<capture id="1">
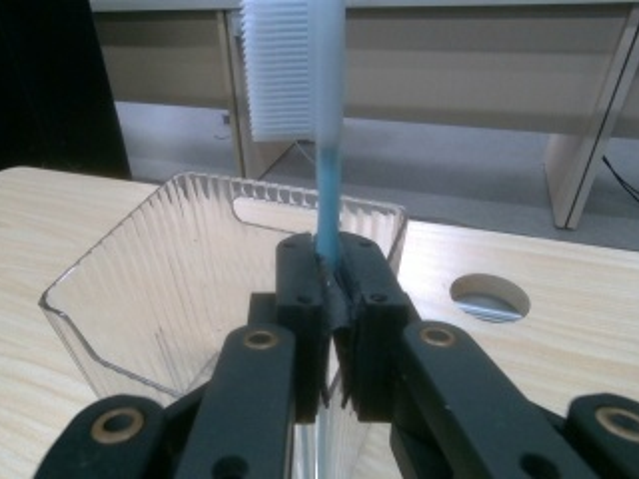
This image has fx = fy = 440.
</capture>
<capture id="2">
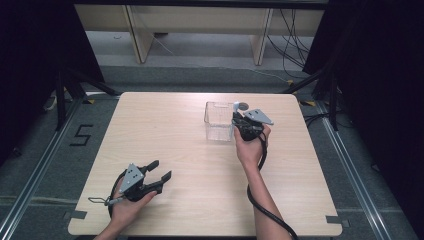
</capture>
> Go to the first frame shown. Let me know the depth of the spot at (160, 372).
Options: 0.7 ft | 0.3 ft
0.7 ft
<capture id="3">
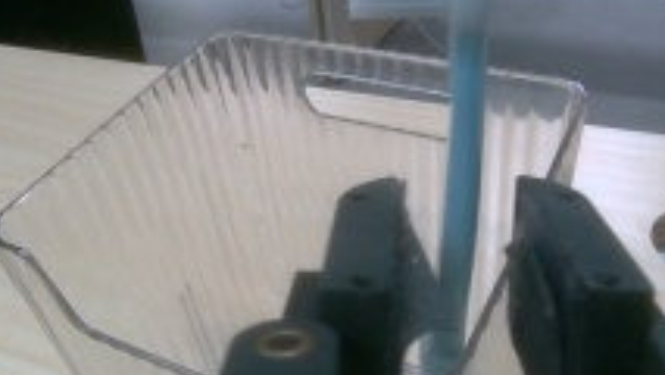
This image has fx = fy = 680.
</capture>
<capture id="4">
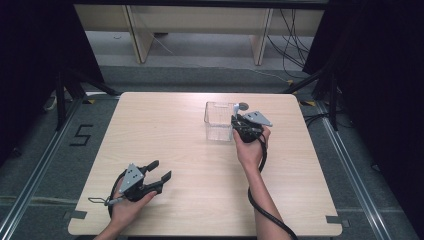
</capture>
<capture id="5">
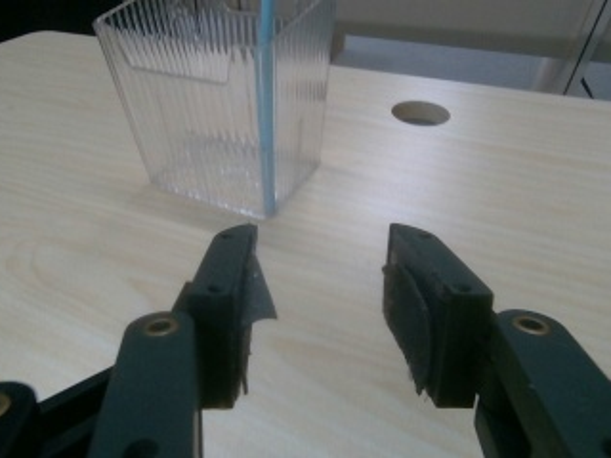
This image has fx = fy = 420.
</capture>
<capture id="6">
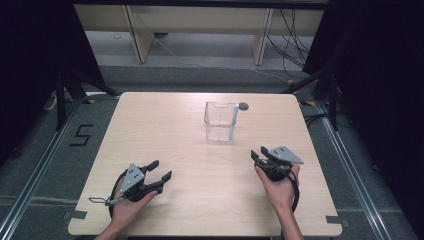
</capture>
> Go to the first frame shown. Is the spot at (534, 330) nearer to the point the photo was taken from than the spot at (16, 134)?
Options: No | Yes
Yes
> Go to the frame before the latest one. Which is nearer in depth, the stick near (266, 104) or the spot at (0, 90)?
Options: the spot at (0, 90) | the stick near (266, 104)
the stick near (266, 104)
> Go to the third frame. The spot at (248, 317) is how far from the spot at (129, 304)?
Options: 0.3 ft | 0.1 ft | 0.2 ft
0.2 ft
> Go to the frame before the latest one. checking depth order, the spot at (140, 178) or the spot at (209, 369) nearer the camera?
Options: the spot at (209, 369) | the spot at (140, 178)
the spot at (209, 369)
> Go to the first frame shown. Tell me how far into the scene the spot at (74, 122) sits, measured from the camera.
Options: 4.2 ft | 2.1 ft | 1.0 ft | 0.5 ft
4.2 ft
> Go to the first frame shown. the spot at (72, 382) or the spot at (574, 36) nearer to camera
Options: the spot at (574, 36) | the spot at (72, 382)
the spot at (72, 382)
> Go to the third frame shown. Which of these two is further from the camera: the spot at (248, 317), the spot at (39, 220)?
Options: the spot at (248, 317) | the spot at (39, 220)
the spot at (248, 317)
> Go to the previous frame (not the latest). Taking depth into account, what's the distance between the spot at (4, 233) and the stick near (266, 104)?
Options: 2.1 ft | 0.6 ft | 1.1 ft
0.6 ft
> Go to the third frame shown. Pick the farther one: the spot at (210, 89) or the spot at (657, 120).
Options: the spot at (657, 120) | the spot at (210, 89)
the spot at (657, 120)
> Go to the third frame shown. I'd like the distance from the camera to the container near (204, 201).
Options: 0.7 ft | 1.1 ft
0.7 ft
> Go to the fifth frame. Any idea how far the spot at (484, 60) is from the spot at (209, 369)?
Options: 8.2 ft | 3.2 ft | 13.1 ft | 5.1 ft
8.2 ft
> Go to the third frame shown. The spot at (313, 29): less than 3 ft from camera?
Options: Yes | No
No
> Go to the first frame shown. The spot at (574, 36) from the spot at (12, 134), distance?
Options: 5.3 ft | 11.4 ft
5.3 ft
